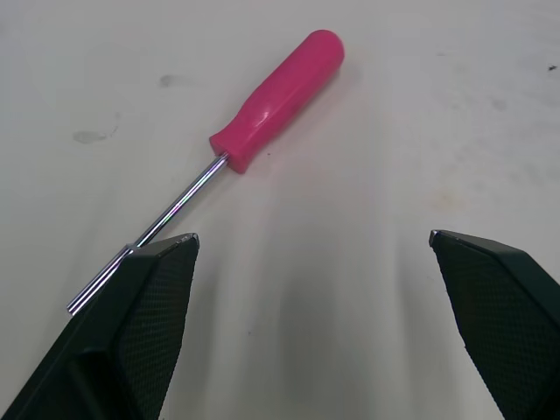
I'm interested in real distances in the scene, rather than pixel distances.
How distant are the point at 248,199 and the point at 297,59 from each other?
0.245 feet

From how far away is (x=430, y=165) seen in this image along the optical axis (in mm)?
160

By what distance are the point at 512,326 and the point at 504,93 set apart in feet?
0.519

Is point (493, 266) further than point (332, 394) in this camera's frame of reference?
No

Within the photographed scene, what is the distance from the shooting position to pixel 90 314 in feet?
0.197

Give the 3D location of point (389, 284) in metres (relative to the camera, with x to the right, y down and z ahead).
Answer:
(0.043, 0.029, 0.134)

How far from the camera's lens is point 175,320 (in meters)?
0.081

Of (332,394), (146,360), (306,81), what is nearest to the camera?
(146,360)

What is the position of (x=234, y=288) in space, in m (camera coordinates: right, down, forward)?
(-0.018, 0.031, 0.137)

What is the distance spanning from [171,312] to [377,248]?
9.1cm

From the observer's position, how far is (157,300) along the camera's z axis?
0.070 m

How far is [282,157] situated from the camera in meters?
0.165

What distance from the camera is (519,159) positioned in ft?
0.524

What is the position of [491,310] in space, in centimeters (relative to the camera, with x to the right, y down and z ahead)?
(4.6, 2.2, 7.4)

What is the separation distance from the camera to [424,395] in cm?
11.4

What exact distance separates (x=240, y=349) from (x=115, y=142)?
0.121 m

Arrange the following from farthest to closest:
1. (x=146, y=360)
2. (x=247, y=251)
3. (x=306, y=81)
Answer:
1. (x=306, y=81)
2. (x=247, y=251)
3. (x=146, y=360)

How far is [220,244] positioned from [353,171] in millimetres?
69

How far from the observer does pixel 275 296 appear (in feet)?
0.443

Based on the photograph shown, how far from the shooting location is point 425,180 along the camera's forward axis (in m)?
0.156

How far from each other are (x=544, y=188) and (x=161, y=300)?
0.548 ft

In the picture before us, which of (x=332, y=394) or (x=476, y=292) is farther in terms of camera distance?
(x=332, y=394)

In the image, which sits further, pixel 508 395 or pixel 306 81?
pixel 306 81
